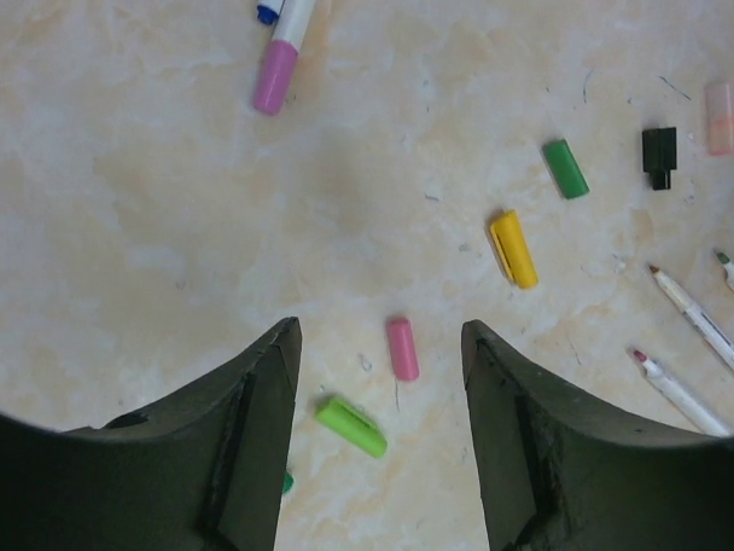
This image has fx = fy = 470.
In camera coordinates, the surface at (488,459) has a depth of 112 mm.
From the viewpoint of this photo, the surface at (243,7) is 211 mm away.
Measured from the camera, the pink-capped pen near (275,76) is 209 mm away.
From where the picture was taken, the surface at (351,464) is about 254 mm away.
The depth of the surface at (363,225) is 235 mm.
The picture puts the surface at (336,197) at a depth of 231 mm.
